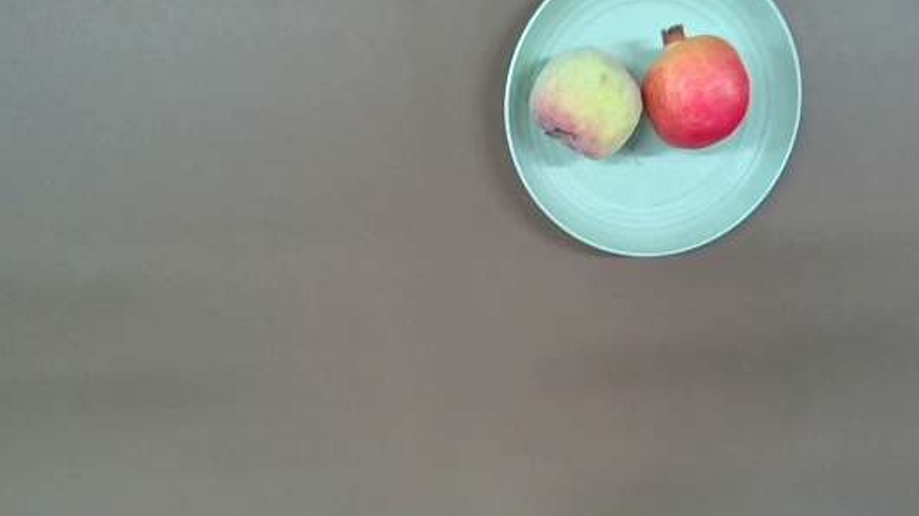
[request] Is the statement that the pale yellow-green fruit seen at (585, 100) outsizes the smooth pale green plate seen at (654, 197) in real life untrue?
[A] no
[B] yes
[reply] B
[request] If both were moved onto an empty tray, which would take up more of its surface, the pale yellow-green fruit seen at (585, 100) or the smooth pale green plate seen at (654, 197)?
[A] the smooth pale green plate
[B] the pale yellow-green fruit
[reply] A
